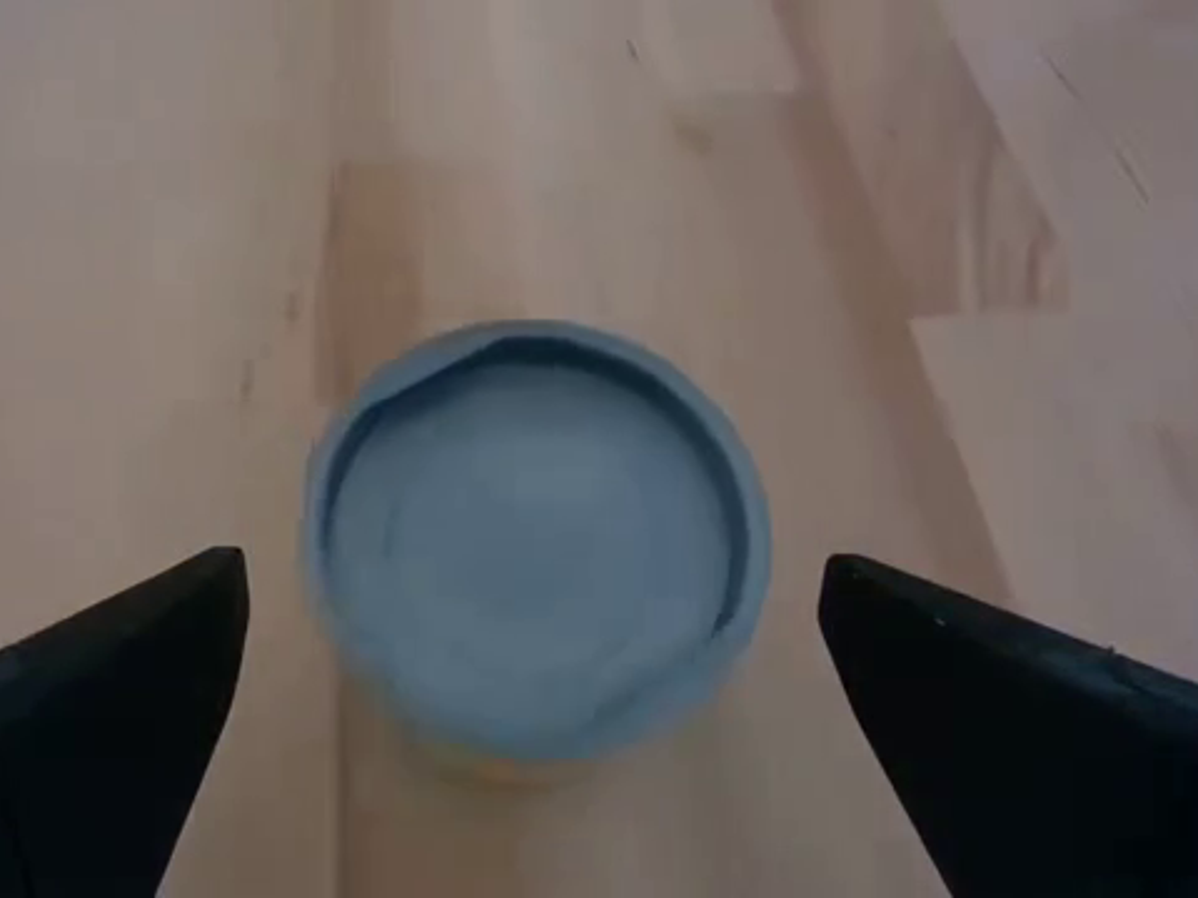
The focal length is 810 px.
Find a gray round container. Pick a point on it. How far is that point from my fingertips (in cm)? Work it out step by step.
Where the fingertips would meet: at (554, 599), depth ≈ 11.0 cm
Gray round container: at (537, 510), depth ≈ 12.1 cm
Ahead = object depth - fingertip depth = 12.1 - 11.0 = 1.1 cm
Right of the fingertips ≈ -0.1 cm
Down from the fingertips ≈ -1.1 cm
Distance = √(ahead² + right² + down²) = √(1.1² + (-0.1)² + (-1.1)²) = 1.6 cm
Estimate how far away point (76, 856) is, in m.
0.068
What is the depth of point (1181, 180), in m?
0.222
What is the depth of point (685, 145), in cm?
22.5
